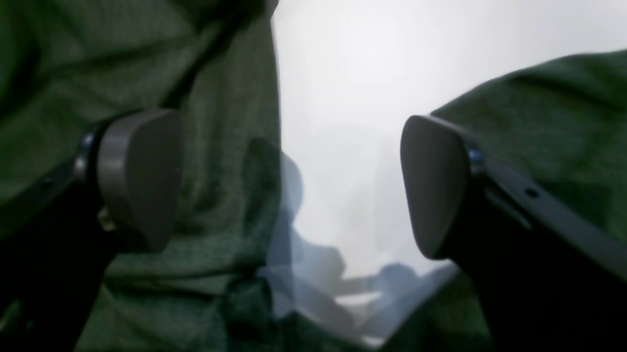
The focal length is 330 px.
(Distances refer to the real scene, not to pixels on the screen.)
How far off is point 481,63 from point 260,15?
3.89 inches

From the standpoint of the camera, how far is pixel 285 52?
0.153 meters

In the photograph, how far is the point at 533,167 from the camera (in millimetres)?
129

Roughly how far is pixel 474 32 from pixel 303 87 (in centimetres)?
7.2

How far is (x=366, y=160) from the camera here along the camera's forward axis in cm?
15.0

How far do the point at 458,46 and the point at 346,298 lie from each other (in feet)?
0.394

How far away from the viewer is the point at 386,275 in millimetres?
154

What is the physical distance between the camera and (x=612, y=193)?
0.121m

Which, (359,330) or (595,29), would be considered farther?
(359,330)

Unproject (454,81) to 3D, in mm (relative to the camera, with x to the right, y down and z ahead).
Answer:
(55, -37, 134)

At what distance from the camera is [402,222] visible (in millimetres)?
149

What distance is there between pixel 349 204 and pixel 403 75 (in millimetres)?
61

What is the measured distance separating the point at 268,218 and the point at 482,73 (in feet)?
0.364

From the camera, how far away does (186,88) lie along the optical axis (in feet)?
0.462

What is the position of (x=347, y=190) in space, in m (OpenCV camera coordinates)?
(0.016, 0.006, 0.154)

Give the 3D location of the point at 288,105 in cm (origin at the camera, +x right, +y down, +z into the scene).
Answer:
(-1.2, -3.4, 15.7)

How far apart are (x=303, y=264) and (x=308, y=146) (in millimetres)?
59

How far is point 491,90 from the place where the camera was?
131 millimetres

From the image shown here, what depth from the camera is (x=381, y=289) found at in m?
0.156
